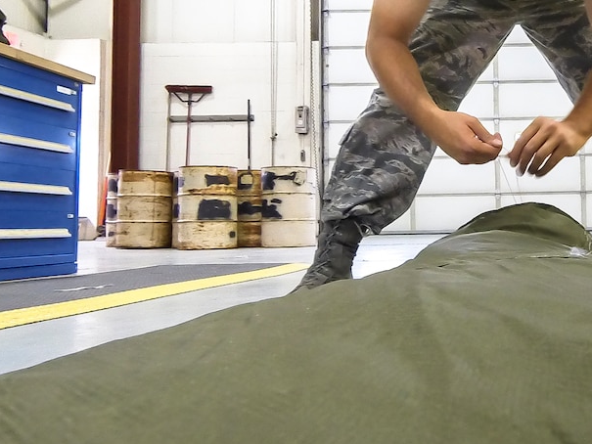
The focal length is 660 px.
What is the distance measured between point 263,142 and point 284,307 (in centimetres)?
797

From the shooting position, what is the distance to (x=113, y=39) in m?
9.01

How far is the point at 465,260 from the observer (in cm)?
104

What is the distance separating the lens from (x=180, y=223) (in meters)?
6.74

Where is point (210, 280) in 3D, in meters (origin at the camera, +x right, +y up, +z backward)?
(-0.29, -0.27, -3.23)

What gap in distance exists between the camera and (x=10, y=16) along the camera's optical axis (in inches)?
352

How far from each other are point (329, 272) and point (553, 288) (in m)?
1.22

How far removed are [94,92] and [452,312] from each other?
28.1 ft

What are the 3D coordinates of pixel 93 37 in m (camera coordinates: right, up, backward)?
(-2.00, 2.07, -9.24)

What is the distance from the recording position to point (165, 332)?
2.53 ft

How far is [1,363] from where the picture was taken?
1.52m

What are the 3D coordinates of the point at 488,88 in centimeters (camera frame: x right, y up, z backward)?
(232, 158, -763)

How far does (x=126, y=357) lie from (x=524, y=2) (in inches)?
67.3

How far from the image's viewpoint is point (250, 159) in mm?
8685

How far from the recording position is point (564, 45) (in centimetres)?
199

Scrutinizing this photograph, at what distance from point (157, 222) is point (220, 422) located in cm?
658

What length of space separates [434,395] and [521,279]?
0.40 m

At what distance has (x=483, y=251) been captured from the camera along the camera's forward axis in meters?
1.10
